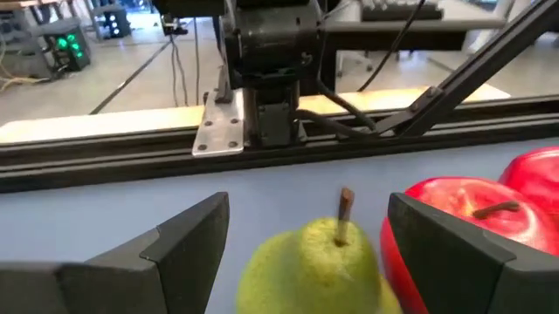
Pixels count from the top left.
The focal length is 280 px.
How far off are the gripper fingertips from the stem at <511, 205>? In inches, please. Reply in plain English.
The gap from the gripper tips to the stem at <511, 205> is around 4.0 inches.
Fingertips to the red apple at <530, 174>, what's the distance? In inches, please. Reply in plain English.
Right now, the red apple at <530, 174> is 5.4 inches from the gripper tips.
